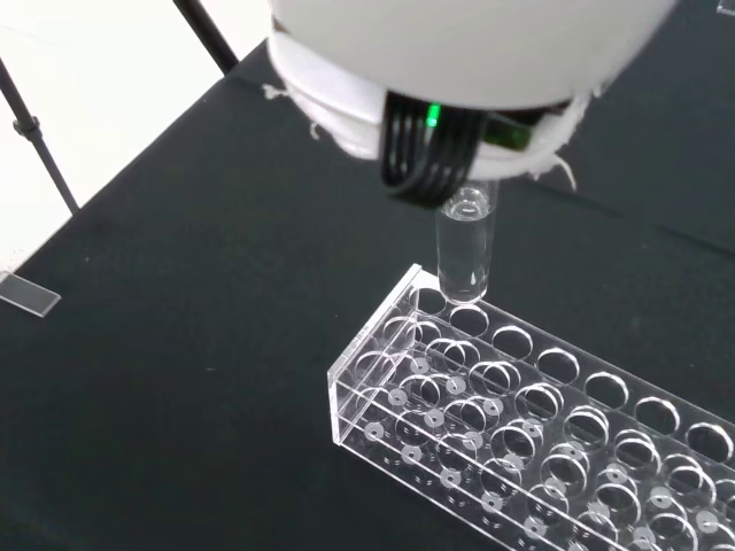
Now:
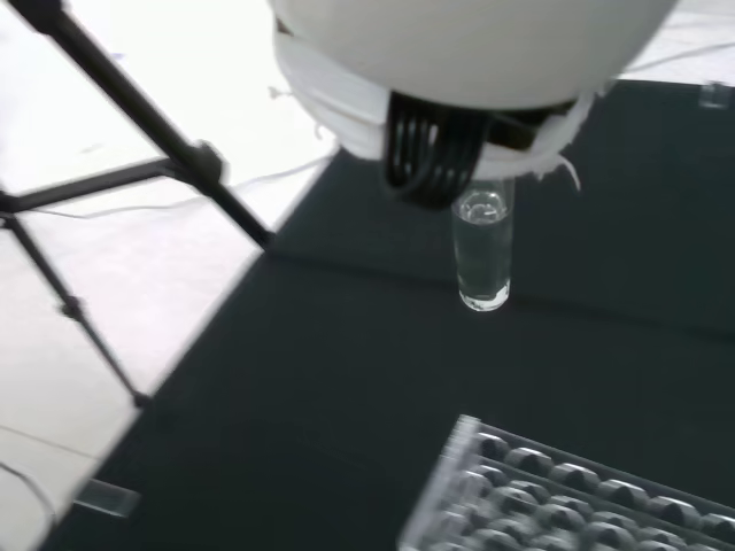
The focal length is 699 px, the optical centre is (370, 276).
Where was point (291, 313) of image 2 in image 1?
[248, 145]
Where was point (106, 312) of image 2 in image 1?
[68, 148]
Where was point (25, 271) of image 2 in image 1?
out of view
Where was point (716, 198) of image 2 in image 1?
[712, 99]
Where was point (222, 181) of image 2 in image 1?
out of view
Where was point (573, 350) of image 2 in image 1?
[533, 225]
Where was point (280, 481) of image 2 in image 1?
[209, 305]
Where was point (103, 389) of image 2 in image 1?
[58, 225]
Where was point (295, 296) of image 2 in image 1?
[256, 128]
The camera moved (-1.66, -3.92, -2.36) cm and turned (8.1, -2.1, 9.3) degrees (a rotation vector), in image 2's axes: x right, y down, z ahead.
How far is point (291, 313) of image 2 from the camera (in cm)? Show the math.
Same point in image 1: (248, 145)
Lens distortion: small
With the camera's turn undone = (248, 145) rotated by (-8.1, 2.1, -9.3) degrees = (265, 264)
Disparity in y = 264 - 313 = -49 px
Pixels from centre = 264 - 276 = -12 px
Depth = (focal length × move down - pixels from centre × move ahead) / disparity = (699 × (-3.92) - (-12) × (-2.36)) / (-49) = (-2740.08 - 28.32) / (-49) = -2768.4 / (-49) = 56.5 cm
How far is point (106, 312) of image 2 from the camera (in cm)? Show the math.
Same point in image 1: (68, 148)
Lens distortion: small
With the camera's turn undone = (68, 148) rotated by (-8.1, 2.1, -9.3) degrees = (93, 296)
Disparity in y = 296 - 312 = -16 px
Pixels from centre = 296 - 276 = 20 px
Depth = (focal length × move down - pixels from centre × move ahead) / disparity = (699 × (-3.92) - 20 × (-2.36)) / (-16) = (-2740.08 - (-47.2)) / (-16) = -2692.88 / (-16) = 168.3 cm
